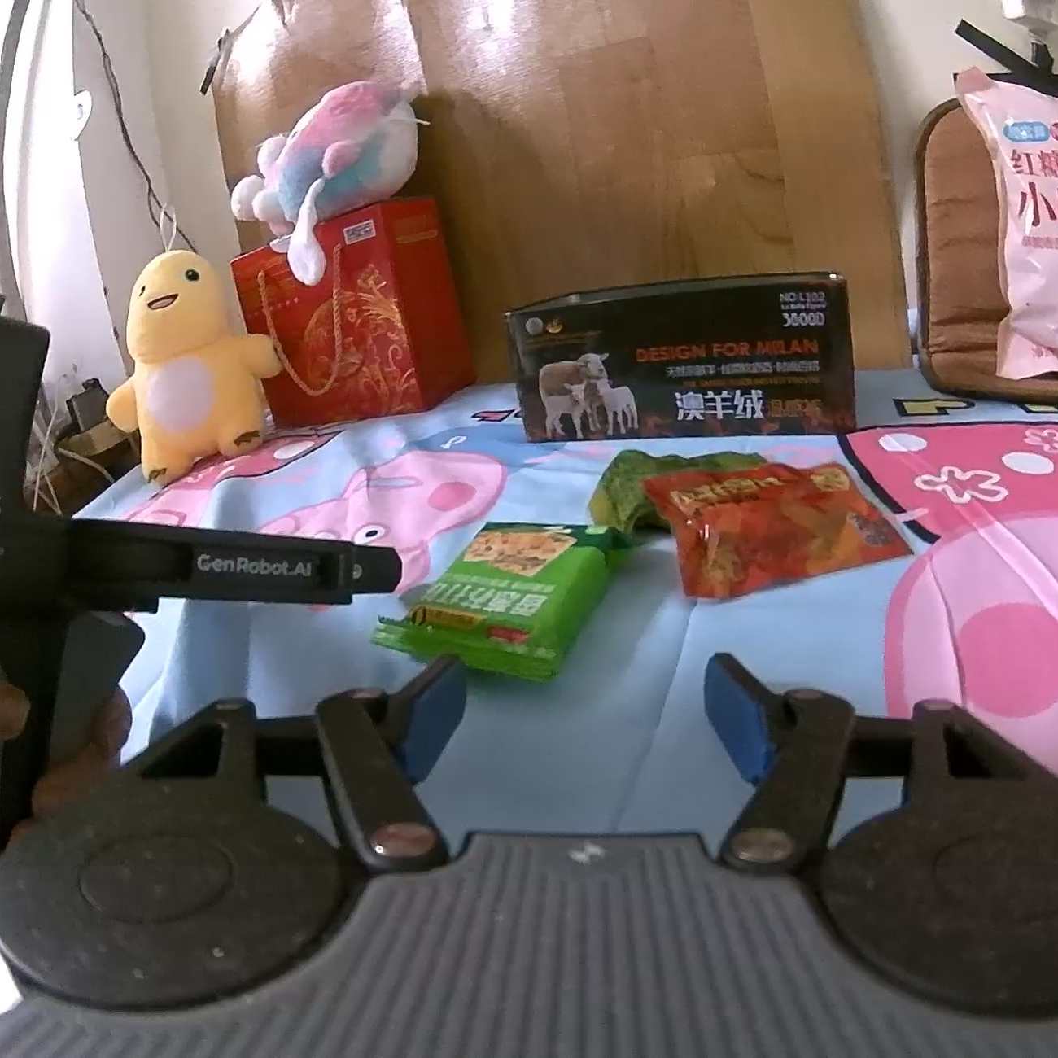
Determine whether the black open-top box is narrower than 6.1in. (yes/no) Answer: Yes.
